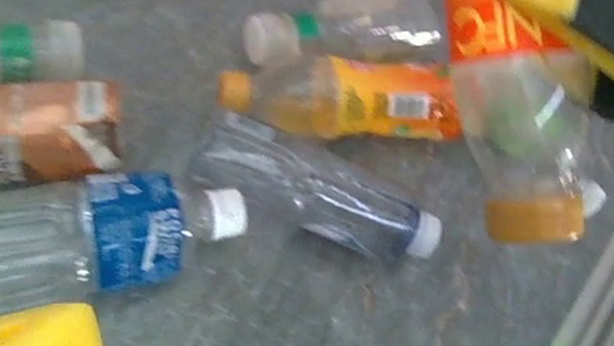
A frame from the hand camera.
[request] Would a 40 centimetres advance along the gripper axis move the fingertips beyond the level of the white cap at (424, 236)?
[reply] Yes
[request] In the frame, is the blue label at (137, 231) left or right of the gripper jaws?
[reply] Left
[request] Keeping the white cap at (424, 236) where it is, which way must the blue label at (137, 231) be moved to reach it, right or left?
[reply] Right
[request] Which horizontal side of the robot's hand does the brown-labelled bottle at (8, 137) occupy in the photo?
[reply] Left
